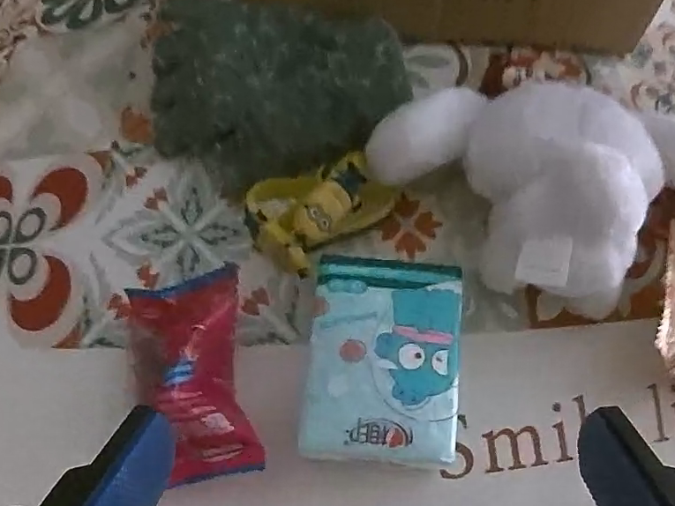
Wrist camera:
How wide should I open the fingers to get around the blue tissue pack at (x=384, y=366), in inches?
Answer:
1.9
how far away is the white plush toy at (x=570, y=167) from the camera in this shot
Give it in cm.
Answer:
17.5
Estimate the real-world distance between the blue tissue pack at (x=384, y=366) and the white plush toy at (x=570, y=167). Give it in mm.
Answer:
91
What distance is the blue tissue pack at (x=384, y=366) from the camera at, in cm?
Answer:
17.5
